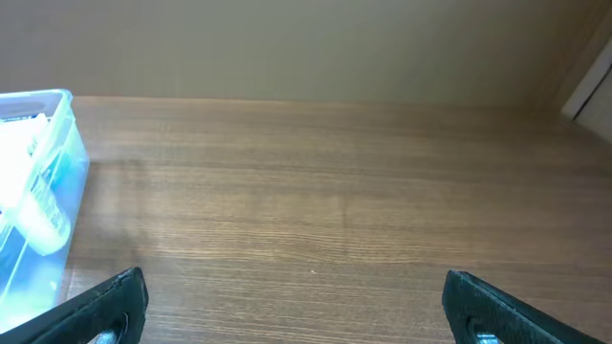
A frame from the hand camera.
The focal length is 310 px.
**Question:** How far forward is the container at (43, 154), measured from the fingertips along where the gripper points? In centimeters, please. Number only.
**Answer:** 17.5

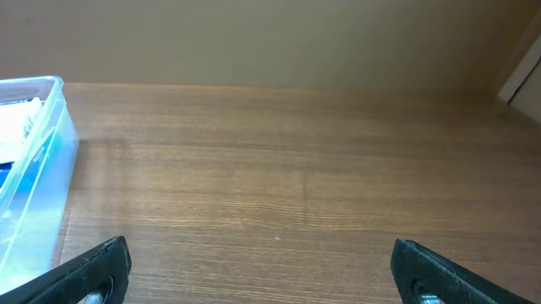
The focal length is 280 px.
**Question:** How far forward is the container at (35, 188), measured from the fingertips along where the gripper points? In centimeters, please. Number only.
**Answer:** 14.1

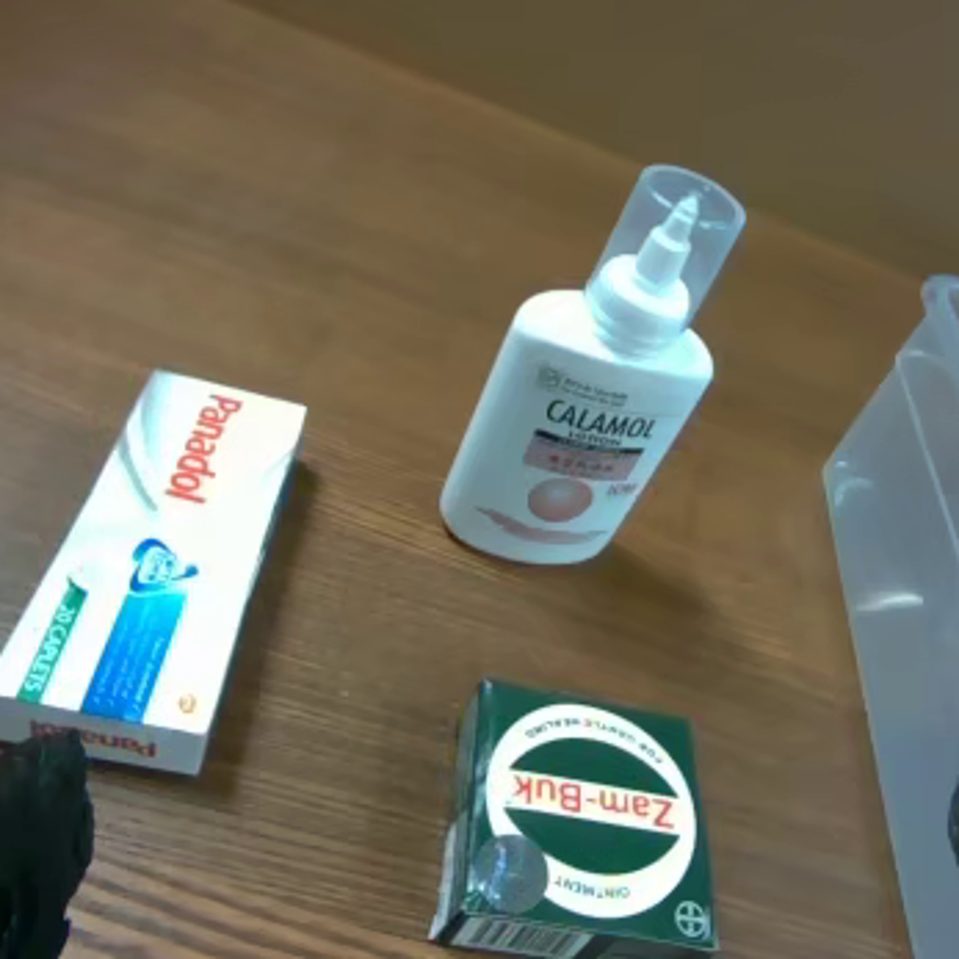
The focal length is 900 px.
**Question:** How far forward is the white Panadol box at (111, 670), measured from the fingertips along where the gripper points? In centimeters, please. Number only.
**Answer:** 9.9

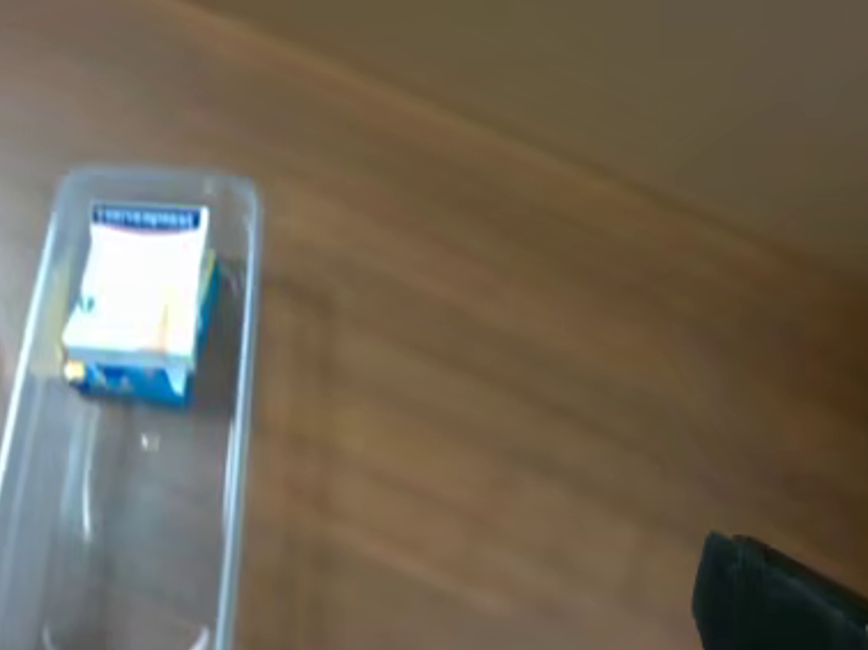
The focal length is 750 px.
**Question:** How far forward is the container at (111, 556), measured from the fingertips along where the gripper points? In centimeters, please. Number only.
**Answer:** 29.3

